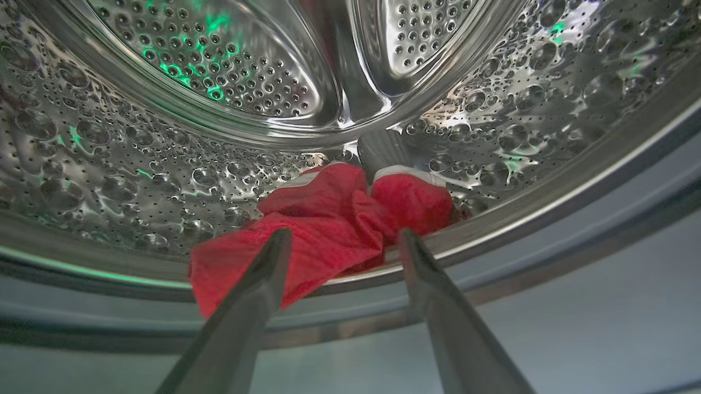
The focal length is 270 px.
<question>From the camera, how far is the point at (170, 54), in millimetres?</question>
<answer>~275 mm</answer>
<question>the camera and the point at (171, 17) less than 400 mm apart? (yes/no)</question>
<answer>yes</answer>
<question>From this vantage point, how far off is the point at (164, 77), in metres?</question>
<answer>~0.281 m</answer>
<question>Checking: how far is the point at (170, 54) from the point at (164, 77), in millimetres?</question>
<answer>~25 mm</answer>
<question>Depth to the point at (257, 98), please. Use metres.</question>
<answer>~0.321 m</answer>
